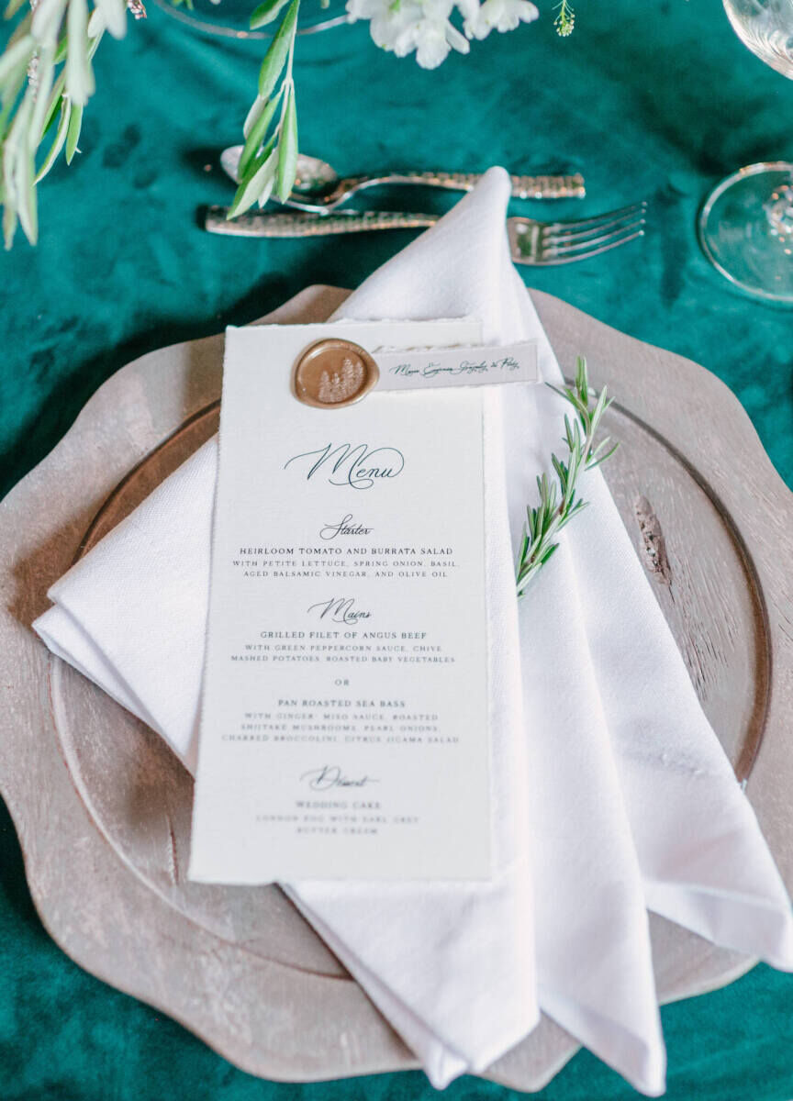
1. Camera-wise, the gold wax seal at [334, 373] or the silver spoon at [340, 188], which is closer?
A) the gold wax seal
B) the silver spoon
A)
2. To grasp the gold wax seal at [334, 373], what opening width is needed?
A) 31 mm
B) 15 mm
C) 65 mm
A)
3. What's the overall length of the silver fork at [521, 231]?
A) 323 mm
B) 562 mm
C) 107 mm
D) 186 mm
D)
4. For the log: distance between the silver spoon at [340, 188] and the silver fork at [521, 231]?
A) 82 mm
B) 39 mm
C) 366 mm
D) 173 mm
A)
